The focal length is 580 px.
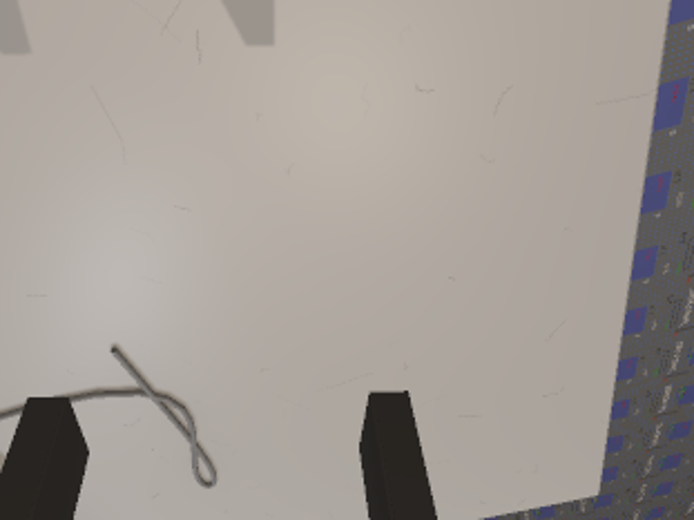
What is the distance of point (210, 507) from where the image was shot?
0.388m

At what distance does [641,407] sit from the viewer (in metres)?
2.292

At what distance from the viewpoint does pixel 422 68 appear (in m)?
0.199

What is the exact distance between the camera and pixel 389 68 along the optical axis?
0.645 feet

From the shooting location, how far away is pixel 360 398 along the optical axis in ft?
1.068

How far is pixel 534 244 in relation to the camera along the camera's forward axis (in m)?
0.265

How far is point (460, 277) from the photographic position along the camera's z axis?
0.893 ft

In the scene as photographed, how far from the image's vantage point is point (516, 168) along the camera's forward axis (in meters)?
0.235
